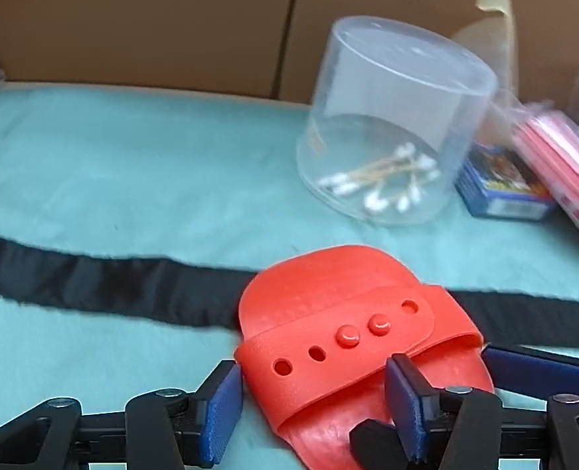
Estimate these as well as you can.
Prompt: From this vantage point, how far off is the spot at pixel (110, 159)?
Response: Roughly 25.5 cm from the viewpoint.

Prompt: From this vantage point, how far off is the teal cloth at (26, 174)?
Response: Roughly 23.5 cm from the viewpoint.

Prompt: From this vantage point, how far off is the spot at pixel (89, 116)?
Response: Roughly 28.4 cm from the viewpoint.

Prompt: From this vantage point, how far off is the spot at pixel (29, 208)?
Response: Roughly 21.7 cm from the viewpoint.

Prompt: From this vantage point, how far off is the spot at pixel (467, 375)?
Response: Roughly 16.1 cm from the viewpoint.

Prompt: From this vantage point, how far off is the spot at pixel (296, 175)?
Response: Roughly 27.3 cm from the viewpoint.

